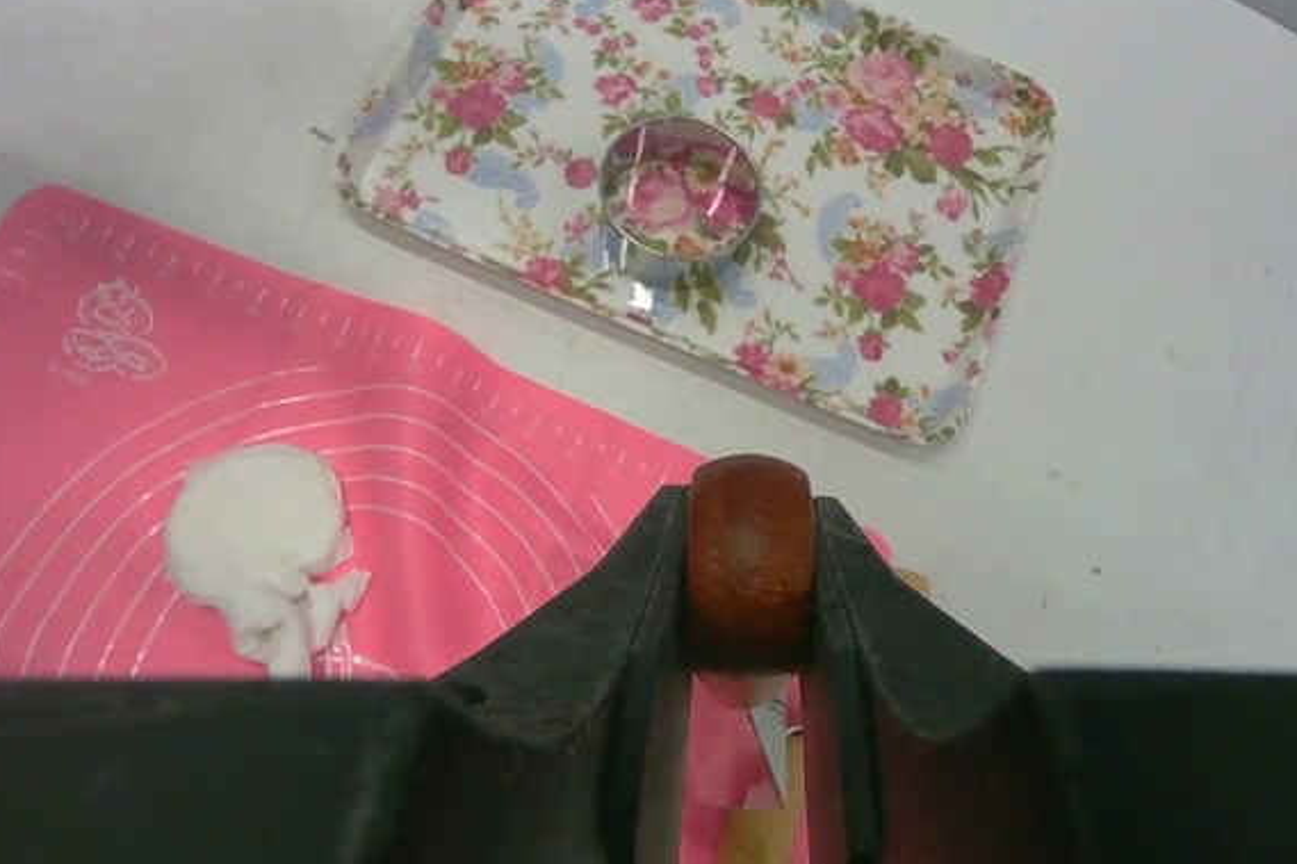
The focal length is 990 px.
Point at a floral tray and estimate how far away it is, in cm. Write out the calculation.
Pixel: (607, 23)
Endpoints: (418, 25), (1012, 271)
Apparent span = sqrt((1012 - 418)**2 + (271 - 25)**2) = 643 px
Actual span ~ 29.7 cm
Depth = focal length * actual span / apparent span = 990 * 29.7 / 643 = 45.7 cm
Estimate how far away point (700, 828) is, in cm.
36.9
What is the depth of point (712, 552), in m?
0.112
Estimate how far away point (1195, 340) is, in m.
0.491
